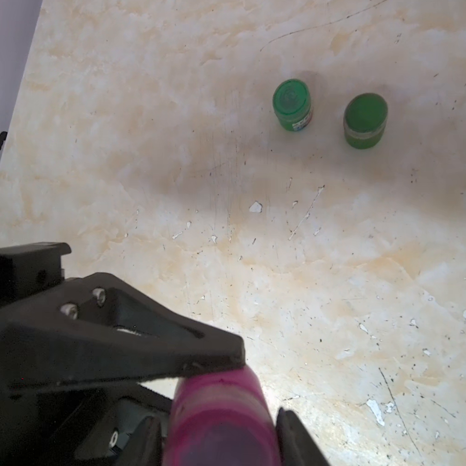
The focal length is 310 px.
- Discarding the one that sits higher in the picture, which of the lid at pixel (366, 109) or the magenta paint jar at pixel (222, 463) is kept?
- The magenta paint jar.
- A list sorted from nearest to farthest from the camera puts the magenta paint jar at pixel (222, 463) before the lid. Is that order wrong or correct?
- Correct.
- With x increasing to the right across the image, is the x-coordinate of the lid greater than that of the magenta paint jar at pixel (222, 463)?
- Yes.
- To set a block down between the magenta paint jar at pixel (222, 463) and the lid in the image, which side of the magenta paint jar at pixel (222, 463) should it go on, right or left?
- Right.
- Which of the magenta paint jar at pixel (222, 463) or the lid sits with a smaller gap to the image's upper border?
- The lid.
